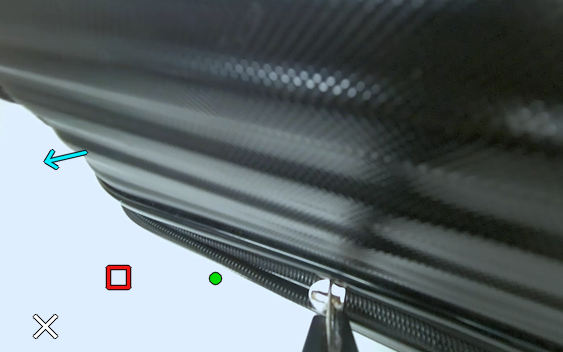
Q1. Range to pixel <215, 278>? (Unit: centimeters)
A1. Approximately 22.8 centimeters

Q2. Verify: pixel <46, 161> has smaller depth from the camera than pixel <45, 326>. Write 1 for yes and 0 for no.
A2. 0

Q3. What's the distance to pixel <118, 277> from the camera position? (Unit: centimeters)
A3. Approximately 25.0 centimeters

